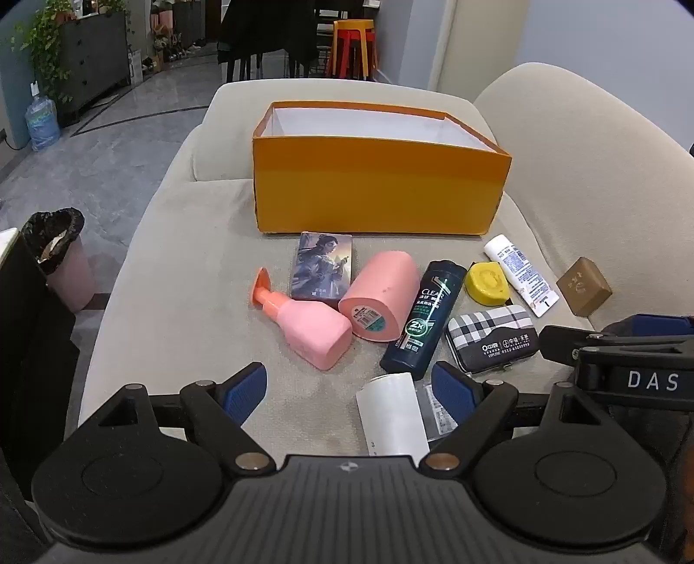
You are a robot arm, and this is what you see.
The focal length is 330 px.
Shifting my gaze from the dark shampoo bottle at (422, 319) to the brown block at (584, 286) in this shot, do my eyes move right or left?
Right
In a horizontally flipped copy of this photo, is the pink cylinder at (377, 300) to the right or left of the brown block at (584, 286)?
Right
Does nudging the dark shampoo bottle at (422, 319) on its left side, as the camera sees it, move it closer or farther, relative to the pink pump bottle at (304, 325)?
Farther
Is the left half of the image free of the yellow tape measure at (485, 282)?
Yes
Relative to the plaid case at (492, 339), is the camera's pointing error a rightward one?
No
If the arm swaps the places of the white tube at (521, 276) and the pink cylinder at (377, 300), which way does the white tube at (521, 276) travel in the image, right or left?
Left
